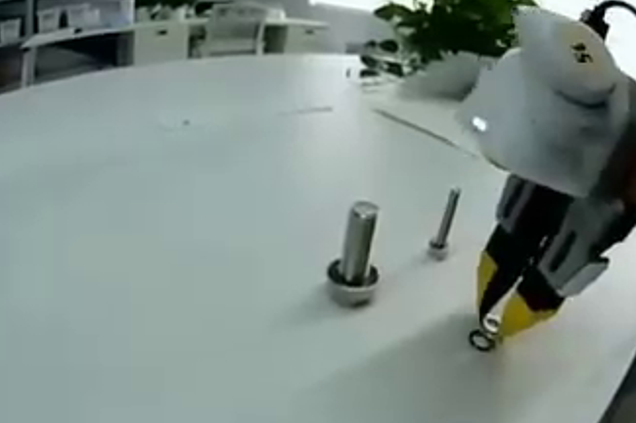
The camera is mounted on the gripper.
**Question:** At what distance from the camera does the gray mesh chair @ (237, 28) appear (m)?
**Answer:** 2.604 m

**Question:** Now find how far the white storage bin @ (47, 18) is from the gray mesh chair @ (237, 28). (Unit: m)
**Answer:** 2.773 m

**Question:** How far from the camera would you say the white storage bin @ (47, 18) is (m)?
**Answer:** 3.064 m

